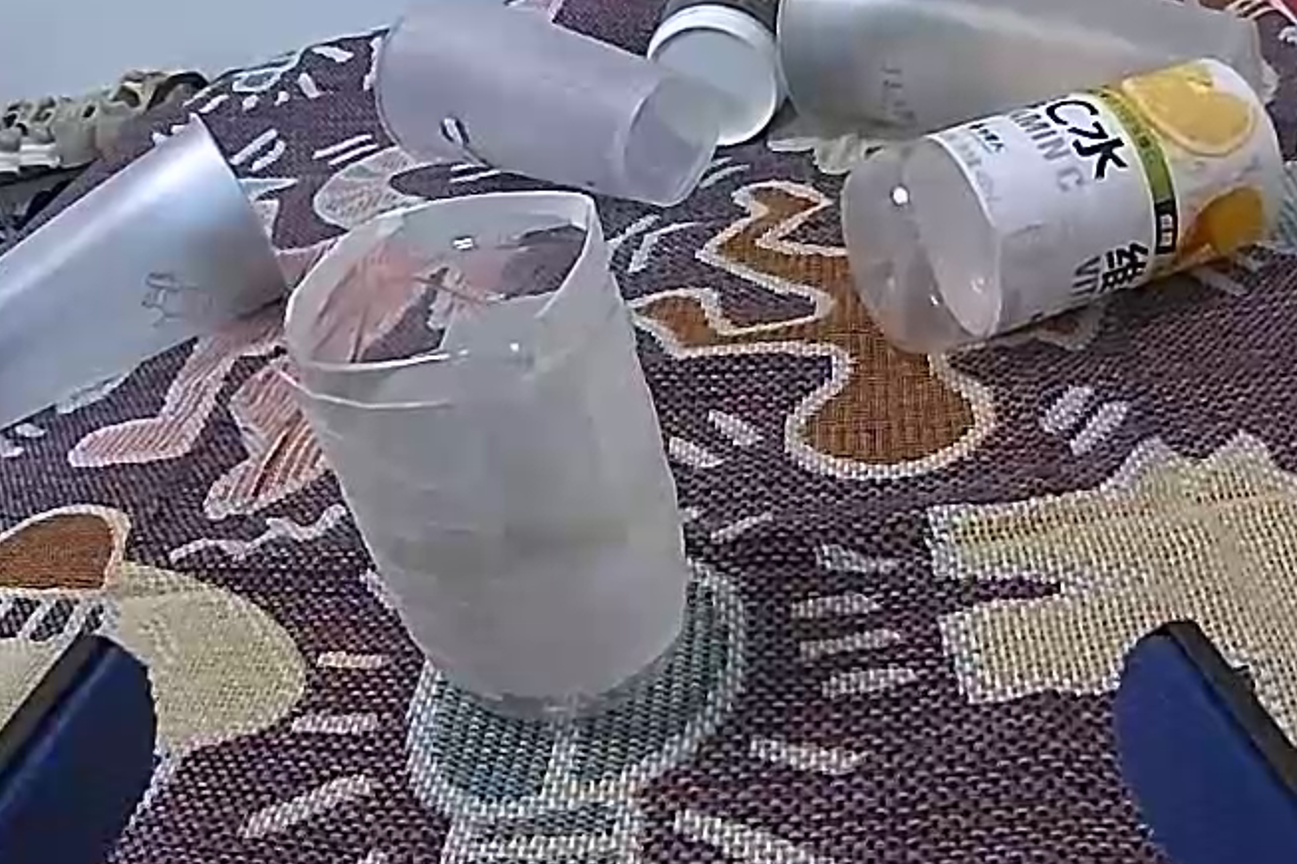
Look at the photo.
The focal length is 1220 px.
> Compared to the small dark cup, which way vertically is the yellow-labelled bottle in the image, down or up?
down
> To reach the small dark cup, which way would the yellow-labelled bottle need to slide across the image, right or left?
left
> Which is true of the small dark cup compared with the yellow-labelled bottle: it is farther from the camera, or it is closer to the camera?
farther
